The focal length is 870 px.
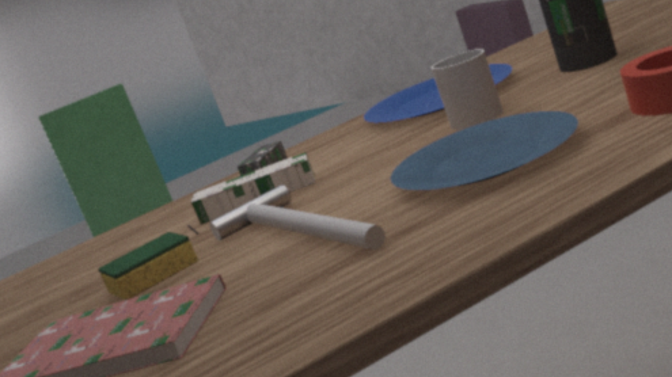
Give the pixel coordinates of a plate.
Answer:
(483, 151)

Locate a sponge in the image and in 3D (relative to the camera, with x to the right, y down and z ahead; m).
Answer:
(148, 265), at (-0.220, 0.090, 1.036)

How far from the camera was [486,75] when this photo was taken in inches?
46.92

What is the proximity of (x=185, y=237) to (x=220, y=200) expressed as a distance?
0.168 metres

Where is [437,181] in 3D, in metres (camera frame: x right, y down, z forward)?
(0.119, -0.009, 1.015)

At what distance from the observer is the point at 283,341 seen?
0.763 metres

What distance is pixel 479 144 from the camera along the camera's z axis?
3.596ft

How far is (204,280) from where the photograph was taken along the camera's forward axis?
36.81 inches

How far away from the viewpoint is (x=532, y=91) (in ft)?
4.163

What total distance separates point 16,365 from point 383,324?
40.3 cm

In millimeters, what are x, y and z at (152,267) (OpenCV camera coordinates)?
(-216, 94, 1038)

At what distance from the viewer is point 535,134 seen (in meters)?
1.045

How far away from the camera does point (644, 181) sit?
0.821m

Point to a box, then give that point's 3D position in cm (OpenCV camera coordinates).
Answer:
[251, 187], at (-11.7, -0.1, 121.7)

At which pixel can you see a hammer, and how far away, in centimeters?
[296, 221], 100.8 centimeters

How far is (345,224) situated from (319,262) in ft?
0.157

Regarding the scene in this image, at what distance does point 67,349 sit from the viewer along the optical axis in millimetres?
885
